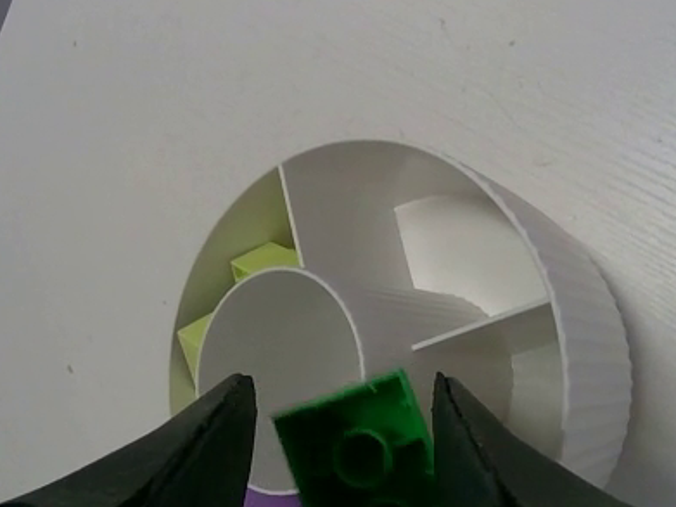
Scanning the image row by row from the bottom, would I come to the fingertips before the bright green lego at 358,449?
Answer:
no
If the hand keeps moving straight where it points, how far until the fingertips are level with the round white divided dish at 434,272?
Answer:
118mm
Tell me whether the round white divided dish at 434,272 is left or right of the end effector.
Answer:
right
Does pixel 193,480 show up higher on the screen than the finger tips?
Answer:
no
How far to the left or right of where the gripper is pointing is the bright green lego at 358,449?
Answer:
3mm to the right
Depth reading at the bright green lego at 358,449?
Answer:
146mm
